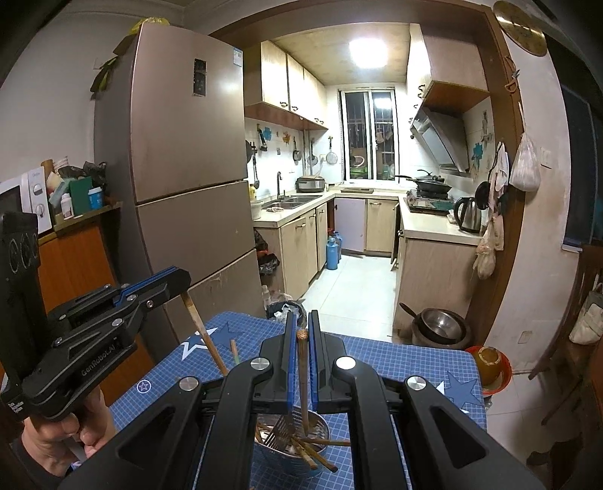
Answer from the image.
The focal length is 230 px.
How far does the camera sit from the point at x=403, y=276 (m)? ~1.311m
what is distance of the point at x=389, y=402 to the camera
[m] ~0.064m
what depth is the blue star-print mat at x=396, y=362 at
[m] ~0.474m
